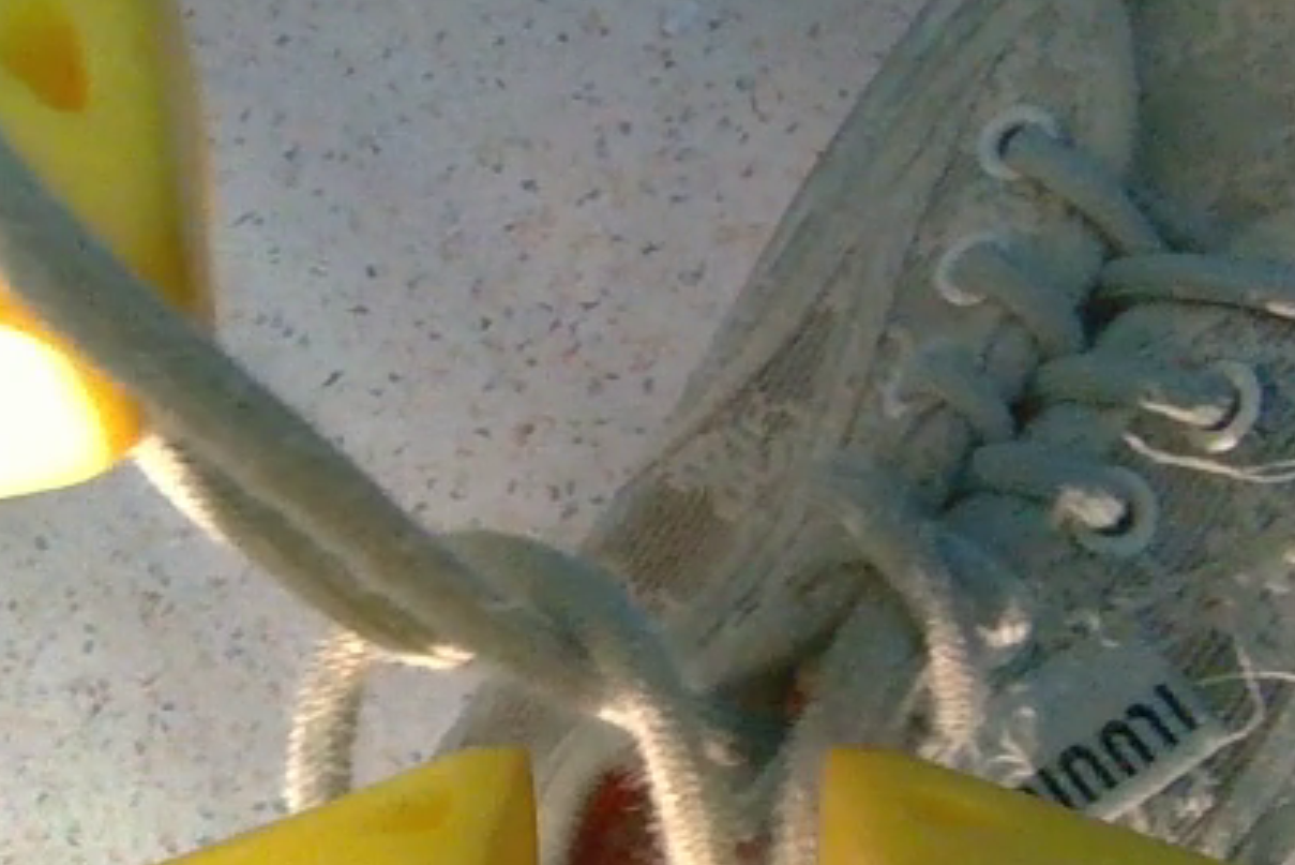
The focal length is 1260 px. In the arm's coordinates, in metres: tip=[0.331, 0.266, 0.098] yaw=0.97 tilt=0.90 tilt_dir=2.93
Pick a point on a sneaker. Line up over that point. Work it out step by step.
Sneaker: at (1213, 300)
Going straight down, the gripper lands at: (696, 811)
Offset right in the image: about 0.042 m
Offset up in the image: about 0.045 m
Image right, in the arm's axes = (cos(yaw), sin(yaw)) = (cos(0.97), sin(0.97)) = (0.565, 0.825)
Image up, in the arm's axes = (-sin(yaw), cos(yaw)) = (-0.825, 0.565)
Move = offset right * image right + offset up * image up = 0.042 * (0.565, 0.825) + 0.045 * (-0.825, 0.565) = (-0.013, 0.060) m
Goal = tip + move = (0.331, 0.266) + (-0.013, 0.060) = (0.318, 0.326) m
Distance to move = sqrt((-0.013)^2 + 0.060^2) = 0.061 m
Lined up already (within 0.02 m)? 0.061 >= 0.02, so no
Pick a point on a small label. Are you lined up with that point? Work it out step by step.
Small label: at (1107, 725)
Going straight down, the gripper lands at: (696, 811)
Offset right in the image: about 0.027 m
Offset up in the image: about 0.006 m
Image right, in the arm's axes = (cos(yaw), sin(yaw)) = (cos(0.97), sin(0.97)) = (0.565, 0.825)
Image up, in the arm's axes = (-sin(yaw), cos(yaw)) = (-0.825, 0.565)
Move = offset right * image right + offset up * image up = 0.027 * (0.565, 0.825) + 0.006 * (-0.825, 0.565) = (0.010, 0.026) m
Goal = tip + move = (0.331, 0.266) + (0.010, 0.026) = (0.341, 0.292) m
Distance to move = sqrt(0.010^2 + 0.026^2) = 0.028 m
Lined up (within 0.02 m)? 0.028 >= 0.02, so no
